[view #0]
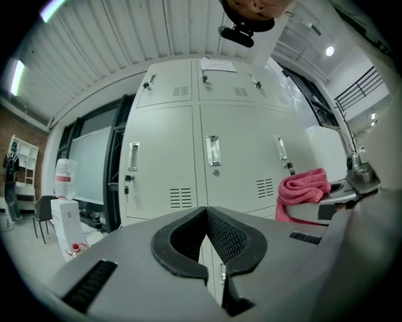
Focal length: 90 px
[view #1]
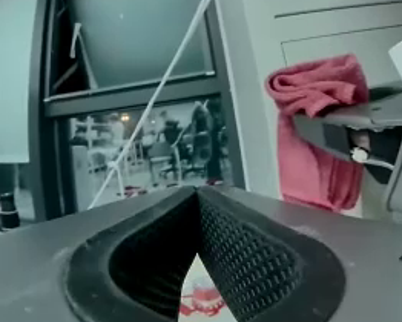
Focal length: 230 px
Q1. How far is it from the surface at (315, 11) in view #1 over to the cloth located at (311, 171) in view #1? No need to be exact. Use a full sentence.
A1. The real-world distance between the surface at (315, 11) in view #1 and the cloth located at (311, 171) in view #1 is approximately 7 inches.

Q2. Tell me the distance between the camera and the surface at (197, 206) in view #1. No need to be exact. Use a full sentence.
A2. Seen from the camera, the surface at (197, 206) in view #1 lies at a depth of 4 inches.

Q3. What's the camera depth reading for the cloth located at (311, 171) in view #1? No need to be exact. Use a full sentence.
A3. The distance between the camera and the cloth located at (311, 171) in view #1 comes out to 8 inches.

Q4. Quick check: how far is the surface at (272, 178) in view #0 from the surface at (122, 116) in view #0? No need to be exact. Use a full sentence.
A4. The surface at (272, 178) in view #0 and the surface at (122, 116) in view #0 are 76 inches apart.

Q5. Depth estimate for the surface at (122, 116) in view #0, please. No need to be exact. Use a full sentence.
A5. The photo places the surface at (122, 116) in view #0 at a depth of 46 inches.

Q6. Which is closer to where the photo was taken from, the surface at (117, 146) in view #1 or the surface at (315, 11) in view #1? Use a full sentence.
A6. Measured from the camera, the closer of the surface at (117, 146) in view #1 and the surface at (315, 11) in view #1 is the surface at (315, 11) in view #1.

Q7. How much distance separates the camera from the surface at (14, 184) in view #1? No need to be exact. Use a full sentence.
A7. The surface at (14, 184) in view #1 has a depth from the camera of 48 inches.

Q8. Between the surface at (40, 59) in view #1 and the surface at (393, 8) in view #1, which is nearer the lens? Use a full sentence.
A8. Depth-wise, of the surface at (393, 8) in view #1 and the surface at (40, 59) in view #1, the nearer is the surface at (393, 8) in view #1.

